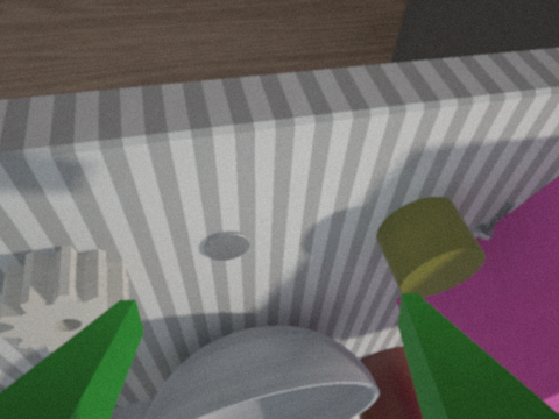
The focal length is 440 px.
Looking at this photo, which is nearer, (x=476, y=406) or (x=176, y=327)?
(x=476, y=406)

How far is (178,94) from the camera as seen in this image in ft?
0.521

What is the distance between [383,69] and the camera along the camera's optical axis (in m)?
0.175

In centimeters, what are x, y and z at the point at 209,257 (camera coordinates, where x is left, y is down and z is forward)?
(3.2, 2.2, 20.1)

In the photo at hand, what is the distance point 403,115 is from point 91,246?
131mm

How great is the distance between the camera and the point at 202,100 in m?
0.157

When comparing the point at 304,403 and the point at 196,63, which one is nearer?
the point at 304,403

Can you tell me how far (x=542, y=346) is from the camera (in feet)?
0.706

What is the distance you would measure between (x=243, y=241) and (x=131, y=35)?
33.32 inches

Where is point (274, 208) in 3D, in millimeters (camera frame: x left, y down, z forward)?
(2, 0, 188)

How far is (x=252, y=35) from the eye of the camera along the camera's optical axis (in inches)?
38.04

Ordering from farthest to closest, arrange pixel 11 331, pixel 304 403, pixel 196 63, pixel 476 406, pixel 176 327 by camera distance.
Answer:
pixel 196 63 → pixel 304 403 → pixel 176 327 → pixel 11 331 → pixel 476 406

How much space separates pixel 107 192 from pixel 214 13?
2.795ft

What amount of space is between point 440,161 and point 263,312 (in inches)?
5.33

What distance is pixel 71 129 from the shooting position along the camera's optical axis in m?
0.145

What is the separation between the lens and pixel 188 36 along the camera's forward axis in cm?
93.6

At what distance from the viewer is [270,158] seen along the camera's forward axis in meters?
0.164
